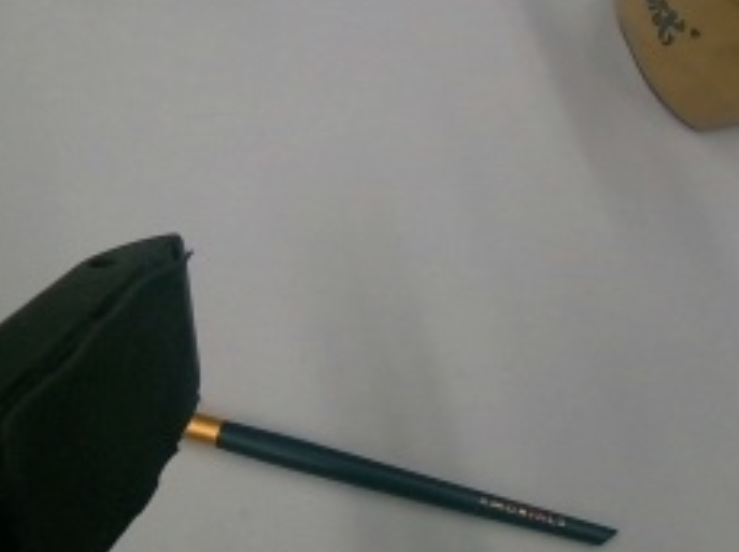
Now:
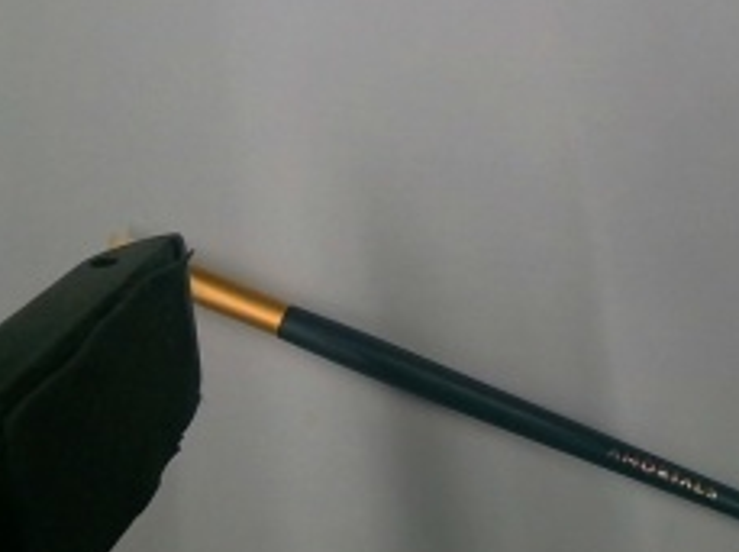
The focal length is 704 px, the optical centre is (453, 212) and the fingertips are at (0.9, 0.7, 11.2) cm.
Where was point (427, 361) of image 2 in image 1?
[338, 451]
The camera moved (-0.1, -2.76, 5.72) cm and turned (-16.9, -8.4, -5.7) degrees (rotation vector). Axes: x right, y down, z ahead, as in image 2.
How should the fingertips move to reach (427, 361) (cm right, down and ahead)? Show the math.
In image 1: (338, 451)
Lens distortion: small
With the camera's turn undone = (338, 451) rotated by (16.9, 8.4, 5.7) degrees = (434, 226)
Disparity in y = 226 - 361 = -135 px
Pixels from centre = 226 - 212 = 14 px
Depth = (focal length · move down - pixels from centre · move ahead) / disparity = (704 · (-2.76) - 14 · 5.72) / (-135) = (-1943.04 - 80.08) / (-135) = -2023.12 / (-135) = 15.0 cm
Right of the camera = (x - centre x) · depth / focal length = (427 - 453) · 15.0 / 704 = -0.6 cm
Down from the camera = (y - centre y) · depth / focal length = (361 - 212) · 15.0 / 704 = 3.2 cm
Offset = (right, down, depth) - fingertips = (-0.6, 3.2, 15.0) - (0.9, 0.7, 11.2) = (-1.5, 2.5, 3.8) cm
If I closed now, would that point be between the fingertips? no
